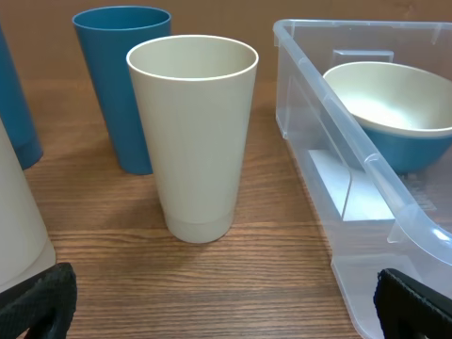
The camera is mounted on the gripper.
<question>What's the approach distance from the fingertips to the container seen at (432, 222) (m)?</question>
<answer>approx. 0.049 meters</answer>
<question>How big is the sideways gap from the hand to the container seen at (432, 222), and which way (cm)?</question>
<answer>right 9.8 centimeters</answer>
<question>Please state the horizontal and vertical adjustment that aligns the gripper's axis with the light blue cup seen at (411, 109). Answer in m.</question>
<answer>right 0.246 meters, then down 0.034 meters</answer>
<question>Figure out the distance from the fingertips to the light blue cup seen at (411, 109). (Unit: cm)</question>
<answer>approx. 41.5 centimeters</answer>
